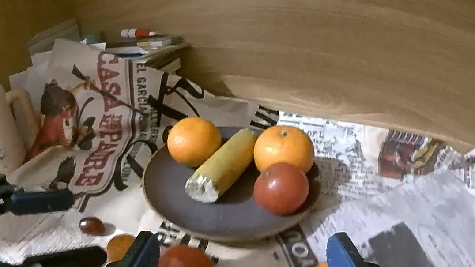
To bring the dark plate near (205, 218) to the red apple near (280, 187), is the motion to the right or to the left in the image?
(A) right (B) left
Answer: (A) right
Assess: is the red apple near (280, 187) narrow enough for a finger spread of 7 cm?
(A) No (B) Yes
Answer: (B) Yes
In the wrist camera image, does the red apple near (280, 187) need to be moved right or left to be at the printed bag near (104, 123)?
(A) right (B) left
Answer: (B) left
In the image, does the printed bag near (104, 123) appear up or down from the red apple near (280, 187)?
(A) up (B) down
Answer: (A) up
